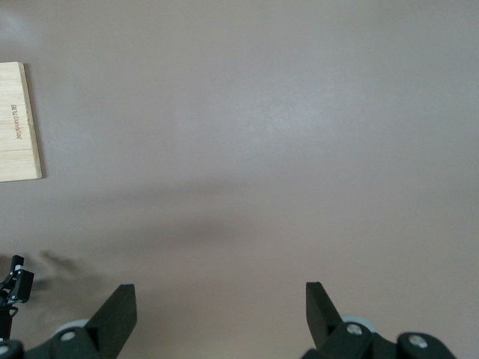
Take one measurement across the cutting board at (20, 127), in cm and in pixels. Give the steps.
Physical span ~ 23.5 cm
Endpoints: (20, 63), (20, 179)
Span in pixels = 179 - 63 = 116 px
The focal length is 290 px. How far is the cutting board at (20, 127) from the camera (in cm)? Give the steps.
Depth = focal length * physical span / span in pixels = 290 * 23.5 / 116 = 58.8 cm
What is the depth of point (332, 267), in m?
0.647
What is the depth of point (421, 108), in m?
0.603
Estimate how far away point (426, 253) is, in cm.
64.4
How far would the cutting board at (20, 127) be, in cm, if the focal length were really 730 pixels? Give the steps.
Depth = focal length * physical span / span in pixels = 730 * 23.5 / 116 = 147.9 cm
